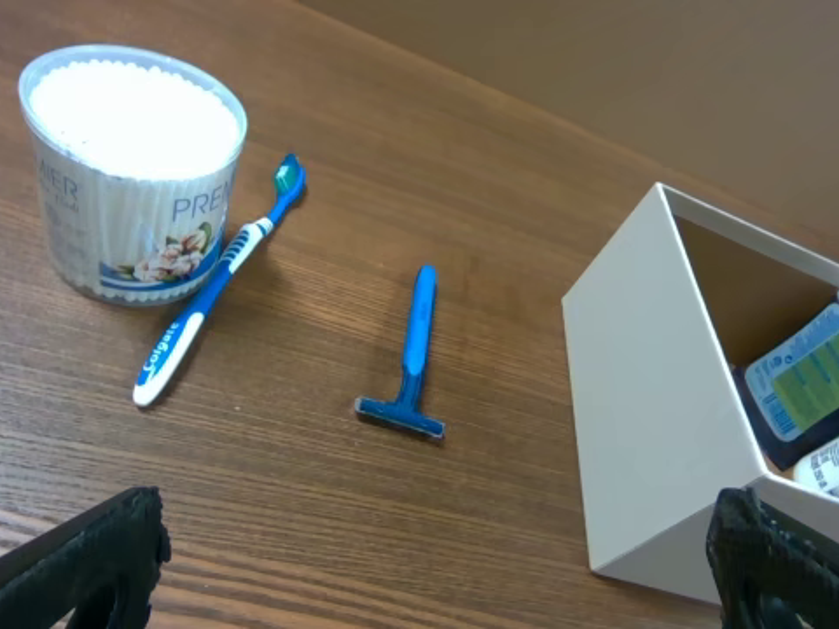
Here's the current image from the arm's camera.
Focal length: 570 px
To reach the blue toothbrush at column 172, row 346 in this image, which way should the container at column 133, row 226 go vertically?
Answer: down
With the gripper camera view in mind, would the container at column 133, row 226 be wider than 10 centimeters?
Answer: no
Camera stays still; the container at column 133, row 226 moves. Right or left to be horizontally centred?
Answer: right
